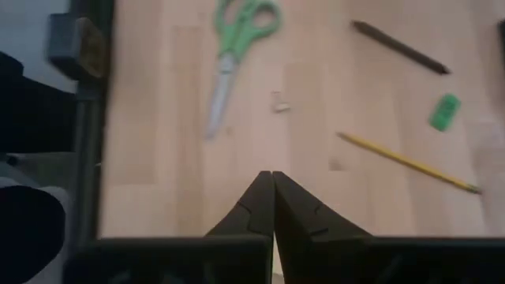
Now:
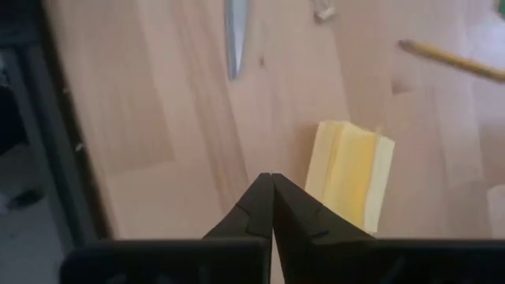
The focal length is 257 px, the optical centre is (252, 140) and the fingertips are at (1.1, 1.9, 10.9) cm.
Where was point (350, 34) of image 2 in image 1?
[299, 122]
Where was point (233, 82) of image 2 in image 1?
[207, 141]
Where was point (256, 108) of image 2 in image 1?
[219, 161]
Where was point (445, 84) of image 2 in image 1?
[379, 169]
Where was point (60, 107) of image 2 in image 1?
[97, 138]
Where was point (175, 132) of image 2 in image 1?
[160, 166]
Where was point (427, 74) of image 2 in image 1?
[362, 160]
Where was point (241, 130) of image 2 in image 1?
[206, 175]
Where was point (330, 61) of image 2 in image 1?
[281, 138]
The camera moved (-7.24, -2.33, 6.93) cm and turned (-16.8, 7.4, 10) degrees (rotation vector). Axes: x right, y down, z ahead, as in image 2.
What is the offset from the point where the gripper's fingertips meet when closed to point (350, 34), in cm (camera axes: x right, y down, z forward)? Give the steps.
Same point in image 1: (299, 122)
Lens distortion: small
Without the rotation = (299, 122) rotated by (16.8, -7.4, -10) degrees = (256, 38)
Parallax in x = 256 - 350 = -94 px
Pixels from centre = 256 - 252 = 4 px
Depth = (focal length · move right - pixels from centre · move ahead) / parallax = (257 · (-7.24) - 4 · 6.93) / (-94) = (-1860.68 - 27.72) / (-94) = -1888.4 / (-94) = 20.1 cm
Right of the camera ≈ 7.8 cm
Down from the camera ≈ -8.4 cm
From the fingertips = (right, down, depth) - fingertips = (7.8, -8.4, 20.1) - (1.1, 1.9, 10.9) = (6.7, -10.3, 9.2) cm
Would closing now pinch that exact spot? no
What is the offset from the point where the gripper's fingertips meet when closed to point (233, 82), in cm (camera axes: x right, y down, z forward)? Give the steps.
Same point in image 1: (207, 141)
Lens distortion: small
Without the rotation = (207, 141) rotated by (16.8, -7.4, -10) degrees = (163, 74)
Parallax in x = 163 - 233 = -70 px
Pixels from centre = 163 - 252 = -89 px
Depth = (focal length · move right - pixels from centre · move ahead) / parallax = (257 · (-7.24) - (-89) · 6.93) / (-70) = (-1860.68 - (-616.77)) / (-70) = -1243.91 / (-70) = 17.8 cm
Right of the camera = (x - centre x) · depth / focal length = (233 - 252) · 17.8 / 257 = -1.3 cm
Down from the camera = (y - centre y) · depth / focal length = (82 - 140) · 17.8 / 257 = -4.0 cm
From the fingertips = (right, down, depth) - fingertips = (-1.3, -4.0, 17.8) - (1.1, 1.9, 10.9) = (-2.4, -5.9, 6.9) cm
Would closing now pinch that exact spot? no
